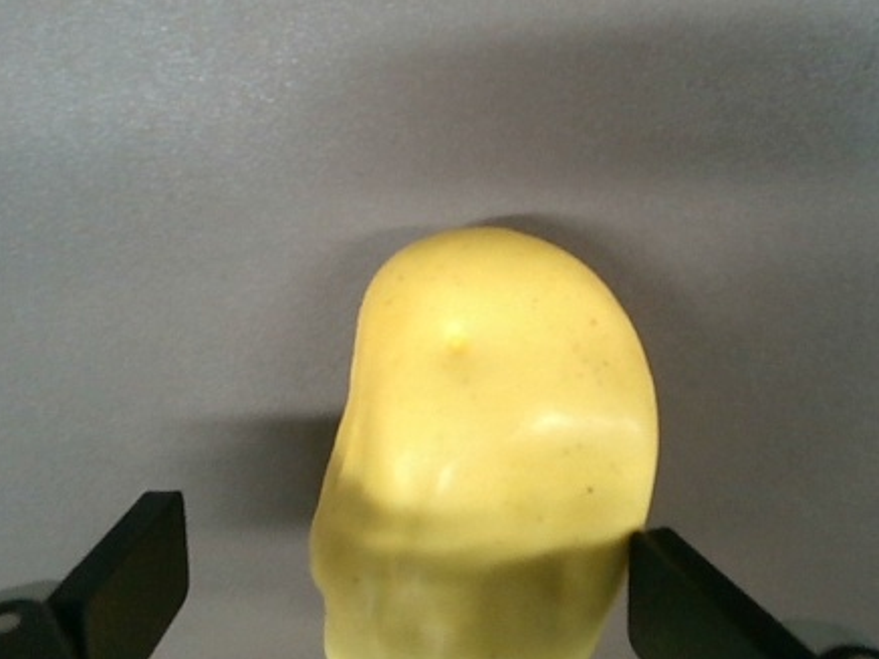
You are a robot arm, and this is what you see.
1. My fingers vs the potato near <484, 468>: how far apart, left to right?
14 millimetres right
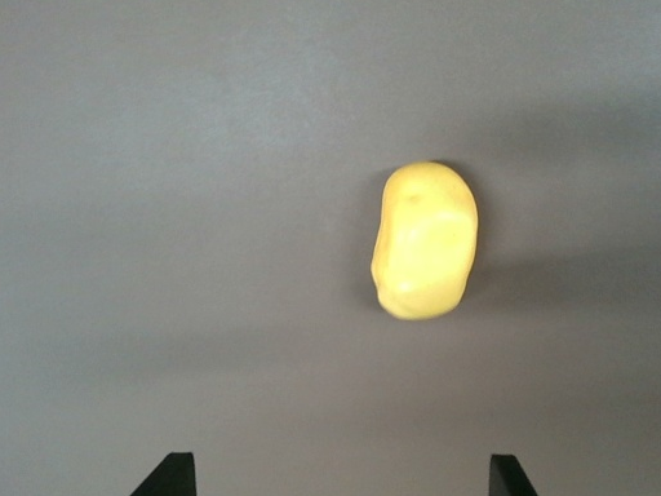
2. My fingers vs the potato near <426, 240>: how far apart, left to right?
37 millimetres right
